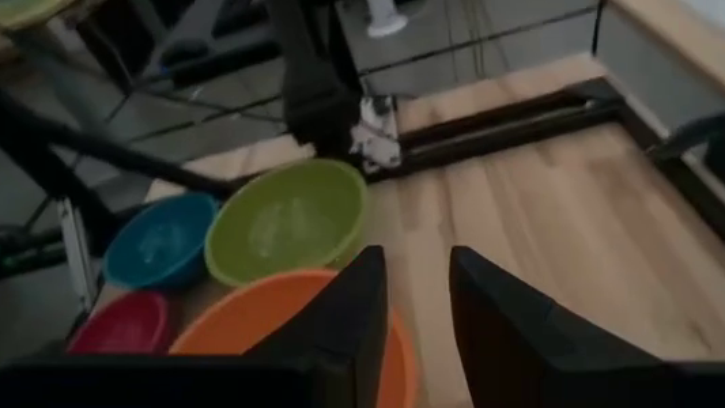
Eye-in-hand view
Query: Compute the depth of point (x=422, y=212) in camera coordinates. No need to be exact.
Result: Approximately 0.54 m.
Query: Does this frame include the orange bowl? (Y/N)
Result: Y.
